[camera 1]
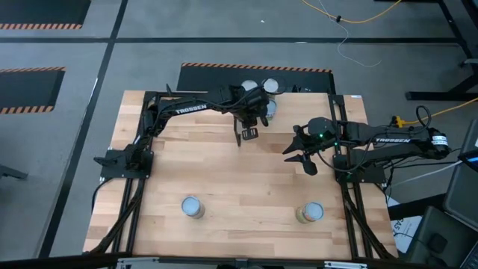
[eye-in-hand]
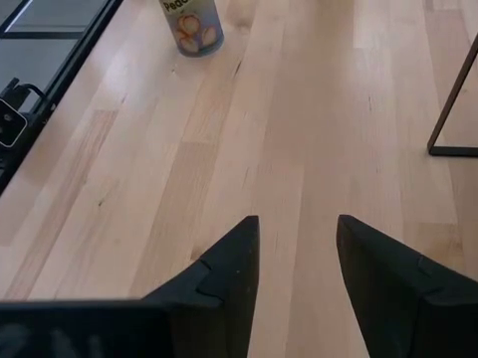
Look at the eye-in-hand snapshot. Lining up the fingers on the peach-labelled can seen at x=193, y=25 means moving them 11.0 cm to the left and 9.6 cm up.
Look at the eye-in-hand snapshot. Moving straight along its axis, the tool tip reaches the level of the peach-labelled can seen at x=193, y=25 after 34.6 cm.
